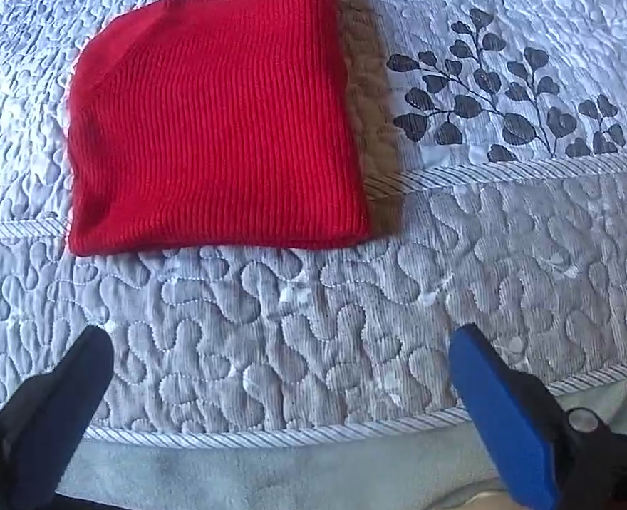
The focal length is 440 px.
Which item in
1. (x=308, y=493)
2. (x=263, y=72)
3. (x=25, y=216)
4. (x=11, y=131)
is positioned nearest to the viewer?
(x=308, y=493)

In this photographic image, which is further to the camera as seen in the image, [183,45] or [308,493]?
[183,45]

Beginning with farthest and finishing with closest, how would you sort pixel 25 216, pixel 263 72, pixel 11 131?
pixel 11 131 > pixel 25 216 > pixel 263 72

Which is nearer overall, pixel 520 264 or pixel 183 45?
pixel 520 264

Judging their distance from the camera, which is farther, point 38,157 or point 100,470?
point 38,157

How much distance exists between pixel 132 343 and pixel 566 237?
0.981 feet

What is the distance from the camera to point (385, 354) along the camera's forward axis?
258 mm

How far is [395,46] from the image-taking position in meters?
0.33

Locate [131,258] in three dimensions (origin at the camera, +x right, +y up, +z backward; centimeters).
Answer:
(-12.8, -0.4, -29.2)

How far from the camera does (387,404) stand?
250 millimetres

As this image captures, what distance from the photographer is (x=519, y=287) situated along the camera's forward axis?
25.6 centimetres

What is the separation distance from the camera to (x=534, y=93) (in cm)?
30.2

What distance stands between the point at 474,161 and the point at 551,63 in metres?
0.13

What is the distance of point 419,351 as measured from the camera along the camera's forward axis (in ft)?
0.83

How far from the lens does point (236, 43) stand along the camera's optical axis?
302mm

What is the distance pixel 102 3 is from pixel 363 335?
1.631ft

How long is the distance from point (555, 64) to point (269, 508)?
0.40 meters

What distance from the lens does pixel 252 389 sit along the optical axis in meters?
0.26

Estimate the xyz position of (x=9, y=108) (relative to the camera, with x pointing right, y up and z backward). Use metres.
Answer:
(-0.329, 0.153, -0.372)

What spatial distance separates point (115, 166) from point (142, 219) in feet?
0.19

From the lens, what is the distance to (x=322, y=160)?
0.865ft

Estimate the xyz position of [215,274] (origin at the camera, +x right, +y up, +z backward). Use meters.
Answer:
(-0.064, -0.013, -0.283)

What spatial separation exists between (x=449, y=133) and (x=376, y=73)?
7.5 centimetres
